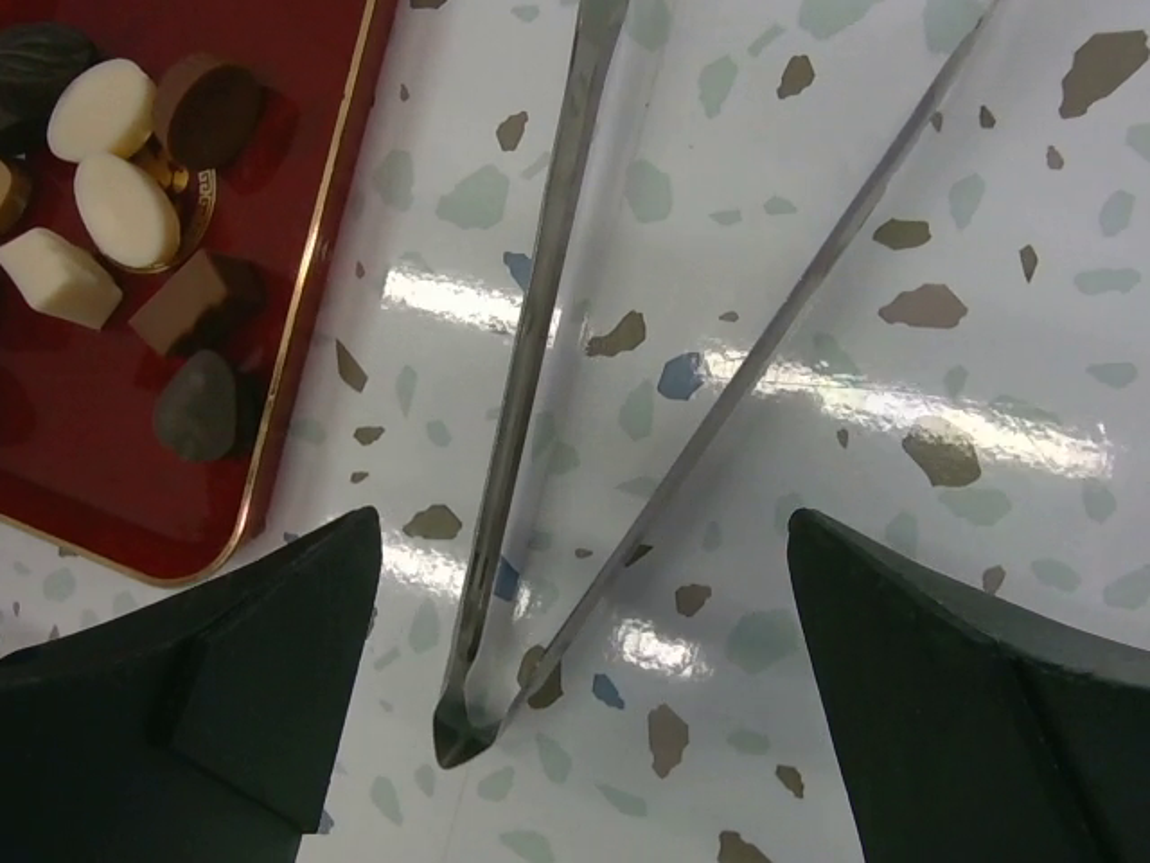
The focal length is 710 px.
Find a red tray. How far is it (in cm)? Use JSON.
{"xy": [90, 480], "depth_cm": 24.7}
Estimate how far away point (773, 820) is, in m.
0.196
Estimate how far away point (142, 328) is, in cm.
21.6
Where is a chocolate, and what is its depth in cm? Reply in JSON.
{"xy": [212, 292], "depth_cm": 21.2}
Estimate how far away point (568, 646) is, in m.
0.210
